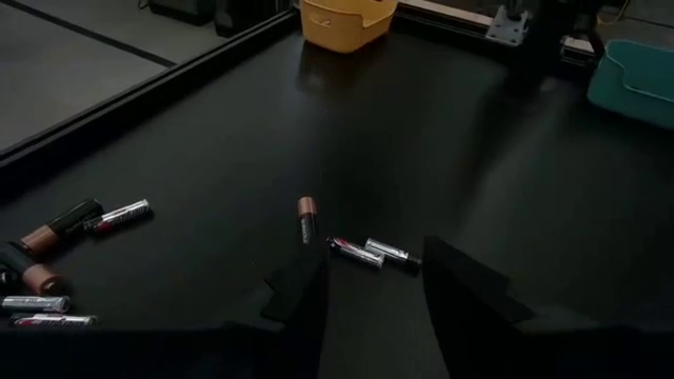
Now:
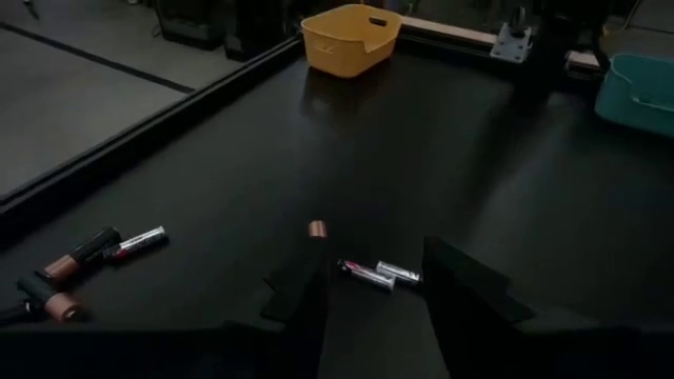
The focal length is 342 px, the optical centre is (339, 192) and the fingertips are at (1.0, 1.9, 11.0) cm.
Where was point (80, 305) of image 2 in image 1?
[59, 277]
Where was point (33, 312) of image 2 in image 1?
[9, 283]
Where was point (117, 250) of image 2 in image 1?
[99, 222]
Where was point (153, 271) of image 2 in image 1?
[136, 244]
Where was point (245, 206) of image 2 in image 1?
[234, 182]
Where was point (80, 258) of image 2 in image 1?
[59, 229]
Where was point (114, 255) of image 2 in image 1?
[95, 227]
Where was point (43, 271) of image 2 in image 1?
[20, 241]
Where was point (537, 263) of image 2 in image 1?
[525, 248]
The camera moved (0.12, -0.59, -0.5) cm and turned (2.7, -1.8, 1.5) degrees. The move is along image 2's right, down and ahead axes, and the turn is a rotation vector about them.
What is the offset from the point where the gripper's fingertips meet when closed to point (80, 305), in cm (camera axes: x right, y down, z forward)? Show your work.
In image 1: (59, 277)
Lens distortion: small
Without the rotation = (59, 277) rotated by (-2.7, 1.8, -1.5) degrees = (75, 299)
Shift in y = 299 - 305 = -6 px, too small to triangulate
Depth ~ 22.1 cm
Right of the camera ~ -16.9 cm
Down from the camera ~ 7.4 cm
Offset = (right, down, depth) - fingertips = (-16.9, 7.4, 22.1) - (1.0, 1.9, 11.0) = (-17.9, 5.5, 11.1) cm
Between the fingers? no
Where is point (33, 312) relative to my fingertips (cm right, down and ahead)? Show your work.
In image 1: (9, 283)
Lens distortion: small
Without the rotation = (9, 283) rotated by (-2.7, 1.8, -1.5) degrees = (27, 306)
Shift in x = 27 - 33 = -6 px, too small to triangulate
Depth ~ 21.5 cm
Right of the camera ~ -19.5 cm
Down from the camera ~ 7.6 cm
Offset = (right, down, depth) - fingertips = (-19.5, 7.6, 21.5) - (1.0, 1.9, 11.0) = (-20.5, 5.7, 10.5) cm
Between the fingers? no
